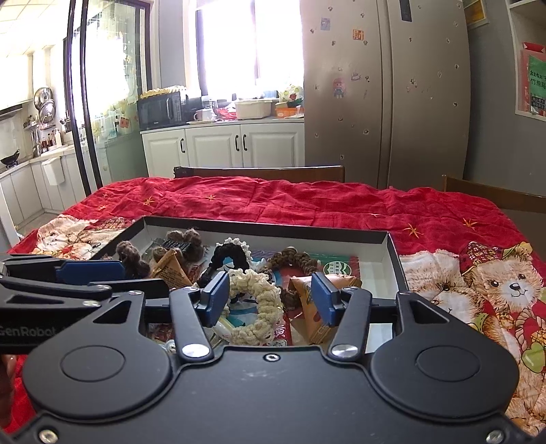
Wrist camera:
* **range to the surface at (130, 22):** 5.0 feet
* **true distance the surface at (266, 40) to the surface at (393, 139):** 4.6 feet
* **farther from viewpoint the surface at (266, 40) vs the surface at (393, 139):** The surface at (266, 40)
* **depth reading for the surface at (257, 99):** 5.3 feet
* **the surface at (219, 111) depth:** 6.0 feet
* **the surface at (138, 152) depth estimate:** 6.5 feet
